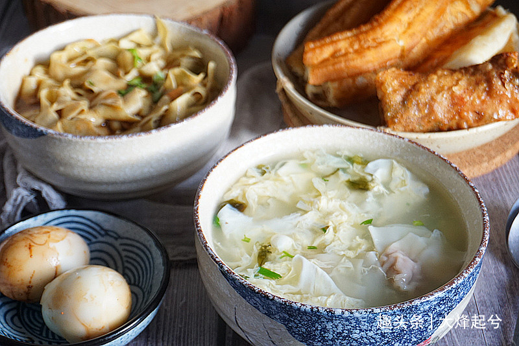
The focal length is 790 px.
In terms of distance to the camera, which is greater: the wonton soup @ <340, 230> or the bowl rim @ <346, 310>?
The wonton soup is farther.

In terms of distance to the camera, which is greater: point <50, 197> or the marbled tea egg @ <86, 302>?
Point <50, 197> is farther.

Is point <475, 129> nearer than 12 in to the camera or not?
no

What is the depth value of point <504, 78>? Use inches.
That's 22.1 in.

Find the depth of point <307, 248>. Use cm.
Around 46.5 cm.

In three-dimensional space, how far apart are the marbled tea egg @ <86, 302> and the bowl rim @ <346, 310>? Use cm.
Around 15.3 cm.

